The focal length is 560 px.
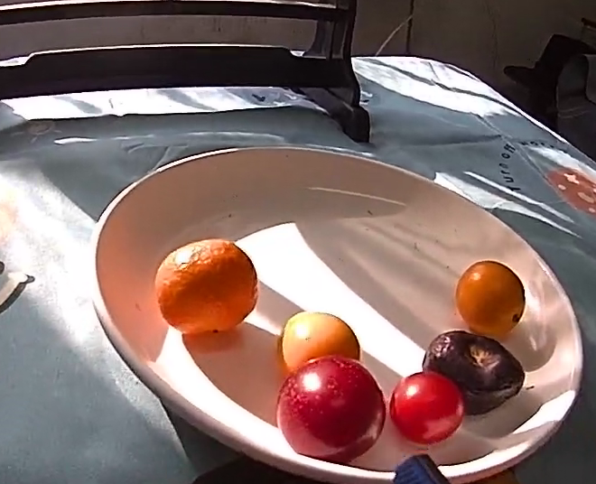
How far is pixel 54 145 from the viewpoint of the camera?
395 mm

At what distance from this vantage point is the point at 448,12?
1.243 m

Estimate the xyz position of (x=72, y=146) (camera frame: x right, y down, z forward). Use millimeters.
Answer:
(-169, -76, 397)

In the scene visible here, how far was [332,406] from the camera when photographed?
19.0cm

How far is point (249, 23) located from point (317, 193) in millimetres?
860

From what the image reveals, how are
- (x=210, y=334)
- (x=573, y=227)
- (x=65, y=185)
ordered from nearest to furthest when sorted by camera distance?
1. (x=210, y=334)
2. (x=65, y=185)
3. (x=573, y=227)

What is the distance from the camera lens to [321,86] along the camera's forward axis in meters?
0.543

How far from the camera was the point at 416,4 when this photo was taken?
1.195 metres

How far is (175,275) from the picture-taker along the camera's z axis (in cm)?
22.8

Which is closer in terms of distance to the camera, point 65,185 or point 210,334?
point 210,334

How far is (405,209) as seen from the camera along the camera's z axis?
378mm

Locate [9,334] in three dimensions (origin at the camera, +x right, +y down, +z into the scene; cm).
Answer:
(-13.6, 4.3, 23.6)

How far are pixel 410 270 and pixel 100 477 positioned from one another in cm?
21.6

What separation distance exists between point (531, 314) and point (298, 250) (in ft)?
0.470

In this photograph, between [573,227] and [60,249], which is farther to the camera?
[573,227]

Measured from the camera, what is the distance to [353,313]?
0.947 feet

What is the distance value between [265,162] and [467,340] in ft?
0.607

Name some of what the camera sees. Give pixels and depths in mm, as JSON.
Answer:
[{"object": "cherry tomato", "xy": [426, 407], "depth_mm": 210}, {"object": "small yellow-orange fruit", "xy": [320, 341], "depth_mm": 221}, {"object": "mandarin", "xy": [205, 285], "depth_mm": 228}, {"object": "dark wrinkled fruit", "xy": [475, 369], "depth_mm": 232}, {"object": "white plate", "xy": [348, 196], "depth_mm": 382}, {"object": "red plum", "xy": [330, 407], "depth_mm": 189}]
